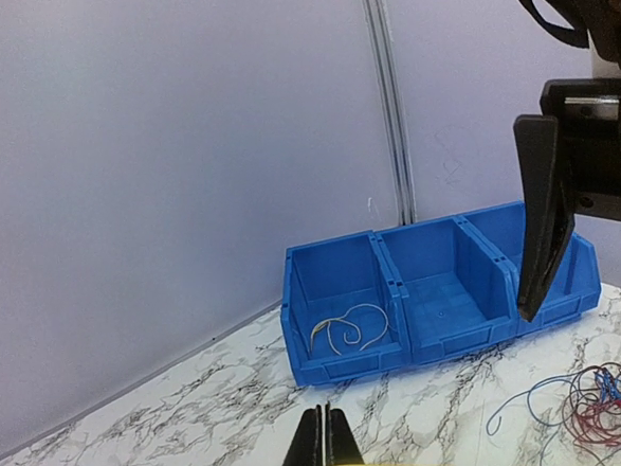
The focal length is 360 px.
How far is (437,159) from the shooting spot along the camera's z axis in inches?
29.80

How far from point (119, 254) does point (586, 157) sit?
1.885ft

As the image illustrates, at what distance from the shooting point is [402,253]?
0.615 metres

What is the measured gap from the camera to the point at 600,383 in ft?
1.042

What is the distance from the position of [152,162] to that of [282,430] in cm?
42.8

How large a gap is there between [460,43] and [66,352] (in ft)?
2.937

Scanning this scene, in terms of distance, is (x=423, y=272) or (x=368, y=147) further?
(x=368, y=147)

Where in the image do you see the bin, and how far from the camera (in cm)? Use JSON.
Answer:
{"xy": [441, 296], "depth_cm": 57.7}

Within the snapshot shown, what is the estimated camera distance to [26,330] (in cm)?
42.5

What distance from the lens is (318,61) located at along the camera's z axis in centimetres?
65.0

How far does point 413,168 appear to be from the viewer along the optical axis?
828 mm

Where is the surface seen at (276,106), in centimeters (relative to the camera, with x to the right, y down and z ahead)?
(-6.2, -22.9, 62.0)

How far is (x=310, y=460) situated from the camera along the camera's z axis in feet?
0.217

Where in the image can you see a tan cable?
[339,320]

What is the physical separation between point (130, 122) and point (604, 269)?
32.67 inches

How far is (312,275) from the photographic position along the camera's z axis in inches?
24.73

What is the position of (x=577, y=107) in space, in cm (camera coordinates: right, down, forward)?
(11.3, -5.4, 11.6)

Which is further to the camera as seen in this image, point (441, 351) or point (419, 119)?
point (419, 119)

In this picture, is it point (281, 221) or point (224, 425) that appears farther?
point (281, 221)
